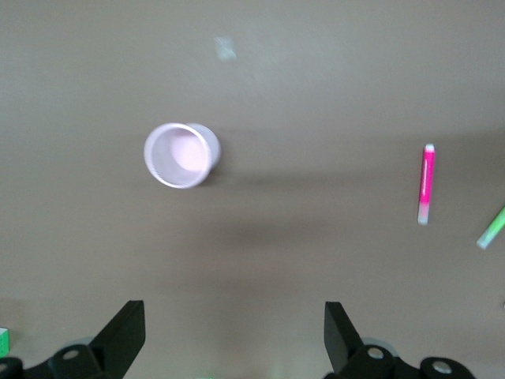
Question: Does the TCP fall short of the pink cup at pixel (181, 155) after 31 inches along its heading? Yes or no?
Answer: No.

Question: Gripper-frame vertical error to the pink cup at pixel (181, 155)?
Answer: Up 3.7 inches.

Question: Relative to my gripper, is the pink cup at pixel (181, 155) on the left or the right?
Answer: left

